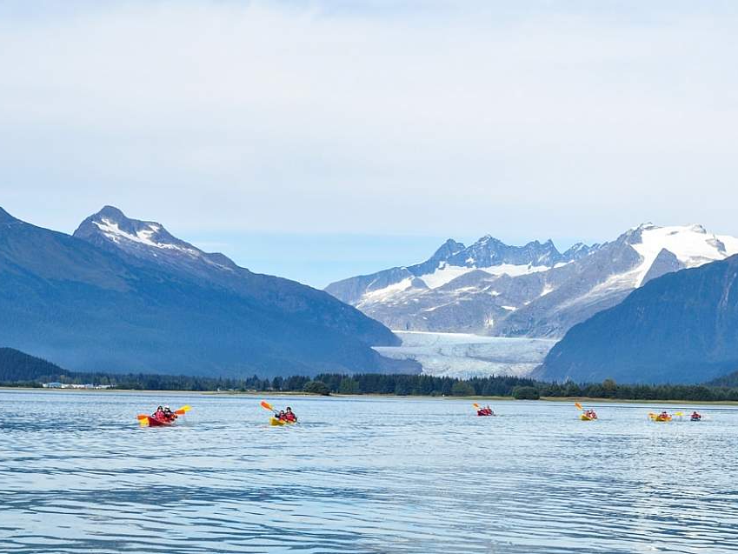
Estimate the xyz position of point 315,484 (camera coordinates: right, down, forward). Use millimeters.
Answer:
(-2907, 11389, 73618)

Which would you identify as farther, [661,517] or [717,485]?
[717,485]

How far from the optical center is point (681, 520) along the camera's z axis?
6106 cm

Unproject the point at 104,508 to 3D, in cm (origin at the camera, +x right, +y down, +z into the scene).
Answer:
(-1198, 1048, 6085)

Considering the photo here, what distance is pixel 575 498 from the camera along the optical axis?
69.2 metres

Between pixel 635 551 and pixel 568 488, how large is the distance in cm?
2279

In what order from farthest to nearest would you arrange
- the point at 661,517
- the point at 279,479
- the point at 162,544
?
the point at 279,479 > the point at 661,517 > the point at 162,544

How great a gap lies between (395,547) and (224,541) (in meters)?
6.64

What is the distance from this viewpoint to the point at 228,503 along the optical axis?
63.9m

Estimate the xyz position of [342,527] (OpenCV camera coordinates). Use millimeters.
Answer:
(-1095, 10514, 56404)

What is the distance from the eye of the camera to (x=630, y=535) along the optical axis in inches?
2214

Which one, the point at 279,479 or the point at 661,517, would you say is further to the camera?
the point at 279,479

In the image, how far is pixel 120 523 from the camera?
185 ft

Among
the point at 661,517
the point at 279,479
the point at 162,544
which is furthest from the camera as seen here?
the point at 279,479

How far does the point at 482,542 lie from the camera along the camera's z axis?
2092 inches

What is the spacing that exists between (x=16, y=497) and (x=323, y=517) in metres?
15.5

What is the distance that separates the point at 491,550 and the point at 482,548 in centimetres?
63

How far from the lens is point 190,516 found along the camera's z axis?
2331 inches

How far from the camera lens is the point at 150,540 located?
51.9 metres

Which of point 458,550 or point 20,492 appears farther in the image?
point 20,492

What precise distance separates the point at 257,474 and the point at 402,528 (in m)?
24.2

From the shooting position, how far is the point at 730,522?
60631 millimetres

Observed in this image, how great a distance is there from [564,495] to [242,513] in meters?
19.0
